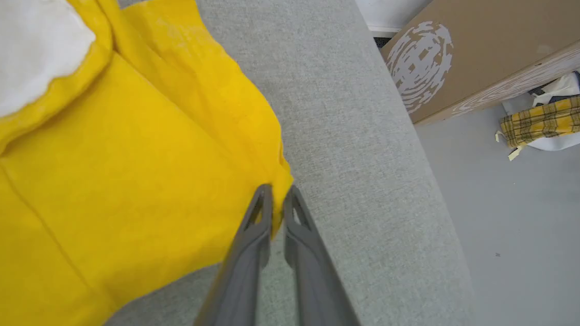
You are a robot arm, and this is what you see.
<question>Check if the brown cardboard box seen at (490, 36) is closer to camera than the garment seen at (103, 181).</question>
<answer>no</answer>
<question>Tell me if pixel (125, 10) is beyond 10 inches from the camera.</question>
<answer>no</answer>
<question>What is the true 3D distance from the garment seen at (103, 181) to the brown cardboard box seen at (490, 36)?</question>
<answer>25.3 inches</answer>
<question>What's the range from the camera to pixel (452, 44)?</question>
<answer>21.2 inches</answer>
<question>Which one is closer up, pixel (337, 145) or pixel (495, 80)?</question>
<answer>pixel (337, 145)</answer>
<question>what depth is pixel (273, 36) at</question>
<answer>6.3 inches</answer>
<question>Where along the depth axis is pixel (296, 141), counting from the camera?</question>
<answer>5.6 inches</answer>
